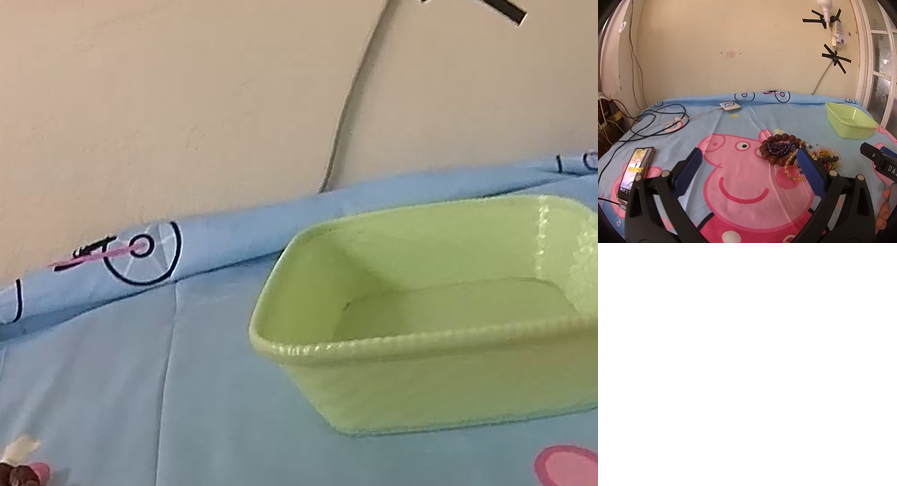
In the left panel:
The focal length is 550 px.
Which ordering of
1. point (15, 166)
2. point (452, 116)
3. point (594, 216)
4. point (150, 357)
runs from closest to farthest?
point (594, 216) < point (150, 357) < point (15, 166) < point (452, 116)

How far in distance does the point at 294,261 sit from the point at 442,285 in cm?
9.9

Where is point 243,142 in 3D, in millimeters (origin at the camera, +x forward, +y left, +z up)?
(482, 48, 92)

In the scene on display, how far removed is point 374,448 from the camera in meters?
0.21

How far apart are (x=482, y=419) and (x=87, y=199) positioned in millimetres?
396

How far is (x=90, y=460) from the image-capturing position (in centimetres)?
24.3

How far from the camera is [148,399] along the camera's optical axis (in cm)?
28.8

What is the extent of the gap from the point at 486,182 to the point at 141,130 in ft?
1.02

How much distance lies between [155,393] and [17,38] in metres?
0.35

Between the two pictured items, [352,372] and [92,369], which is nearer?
[352,372]

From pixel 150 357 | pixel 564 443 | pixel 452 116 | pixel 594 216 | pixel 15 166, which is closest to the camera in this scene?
pixel 564 443

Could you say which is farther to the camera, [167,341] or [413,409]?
[167,341]

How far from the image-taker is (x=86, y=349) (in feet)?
1.23

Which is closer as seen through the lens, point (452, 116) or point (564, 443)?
point (564, 443)

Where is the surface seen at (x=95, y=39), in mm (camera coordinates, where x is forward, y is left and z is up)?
(438, 173, 190)

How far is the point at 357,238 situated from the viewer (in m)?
0.34

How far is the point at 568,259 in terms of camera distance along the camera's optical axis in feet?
0.95

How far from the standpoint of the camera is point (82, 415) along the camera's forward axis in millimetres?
286

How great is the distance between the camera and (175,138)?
472 millimetres

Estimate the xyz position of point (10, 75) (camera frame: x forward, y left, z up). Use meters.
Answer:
(0.432, 0.254, 0.168)

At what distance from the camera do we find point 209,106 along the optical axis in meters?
0.47

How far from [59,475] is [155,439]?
0.179 ft

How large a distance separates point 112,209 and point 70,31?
0.17 m
